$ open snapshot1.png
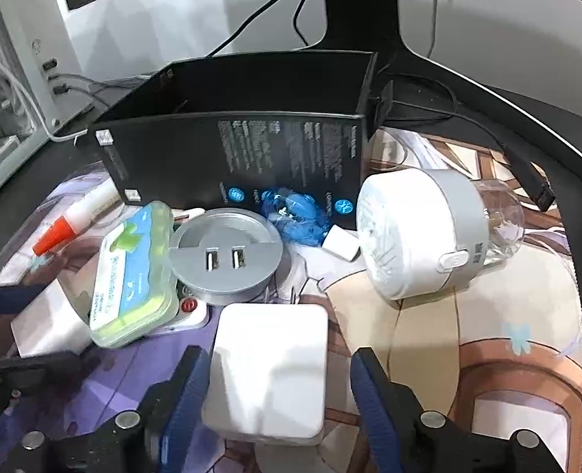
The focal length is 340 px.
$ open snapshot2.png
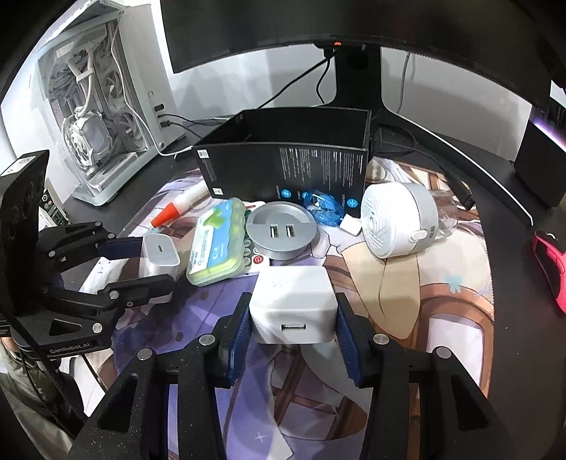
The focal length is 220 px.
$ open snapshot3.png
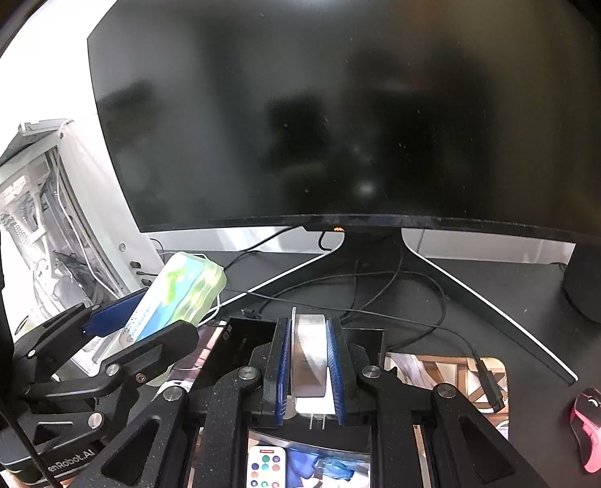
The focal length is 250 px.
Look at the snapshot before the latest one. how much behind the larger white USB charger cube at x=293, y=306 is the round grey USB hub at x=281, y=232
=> 6.6 centimeters
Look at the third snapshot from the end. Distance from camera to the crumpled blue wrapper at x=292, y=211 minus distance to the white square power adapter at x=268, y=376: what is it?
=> 6.8 centimeters
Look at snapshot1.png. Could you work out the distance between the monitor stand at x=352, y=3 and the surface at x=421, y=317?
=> 37.0 centimeters
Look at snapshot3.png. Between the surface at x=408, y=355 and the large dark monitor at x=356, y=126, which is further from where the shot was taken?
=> the surface at x=408, y=355
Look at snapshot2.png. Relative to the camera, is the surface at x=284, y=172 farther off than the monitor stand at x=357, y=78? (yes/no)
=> no
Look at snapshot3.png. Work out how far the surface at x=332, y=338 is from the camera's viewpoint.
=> 10.0 centimeters
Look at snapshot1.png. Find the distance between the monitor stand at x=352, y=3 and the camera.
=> 33.2 centimeters
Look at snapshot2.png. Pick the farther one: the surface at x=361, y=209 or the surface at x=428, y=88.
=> the surface at x=428, y=88
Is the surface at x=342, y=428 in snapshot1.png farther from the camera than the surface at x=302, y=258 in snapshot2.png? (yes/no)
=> no
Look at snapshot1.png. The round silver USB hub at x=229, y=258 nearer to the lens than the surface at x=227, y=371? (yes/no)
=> no
